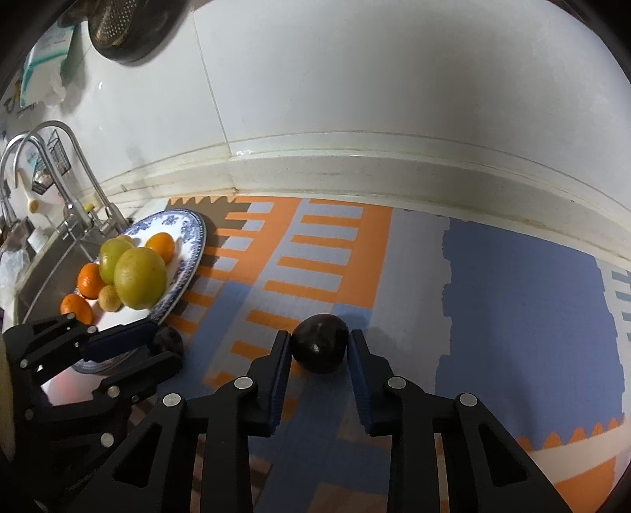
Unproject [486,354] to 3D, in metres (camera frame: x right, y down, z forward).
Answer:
(0.098, 0.049, 0.112)

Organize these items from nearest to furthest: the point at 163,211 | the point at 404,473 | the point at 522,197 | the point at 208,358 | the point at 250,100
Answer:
the point at 404,473
the point at 208,358
the point at 522,197
the point at 250,100
the point at 163,211

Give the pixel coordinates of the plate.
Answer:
(195, 233)

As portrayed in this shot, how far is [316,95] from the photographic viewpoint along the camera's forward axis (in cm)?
18.0

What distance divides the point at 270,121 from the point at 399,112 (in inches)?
5.06

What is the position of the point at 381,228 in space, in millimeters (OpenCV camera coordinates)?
(50, -35, 190)

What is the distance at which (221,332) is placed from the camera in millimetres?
149

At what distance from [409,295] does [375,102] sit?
0.165 metres

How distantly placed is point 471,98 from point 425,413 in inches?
8.77

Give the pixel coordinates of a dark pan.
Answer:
(122, 28)

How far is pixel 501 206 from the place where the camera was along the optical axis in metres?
0.180

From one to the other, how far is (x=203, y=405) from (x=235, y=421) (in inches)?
0.69

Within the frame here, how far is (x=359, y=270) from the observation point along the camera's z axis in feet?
0.551

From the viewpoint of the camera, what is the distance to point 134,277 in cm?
14.2

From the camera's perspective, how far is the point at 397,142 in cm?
19.1

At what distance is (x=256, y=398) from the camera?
73 millimetres

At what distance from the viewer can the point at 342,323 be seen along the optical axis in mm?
117

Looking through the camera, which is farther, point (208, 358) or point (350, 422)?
point (208, 358)

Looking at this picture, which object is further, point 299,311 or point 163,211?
point 163,211
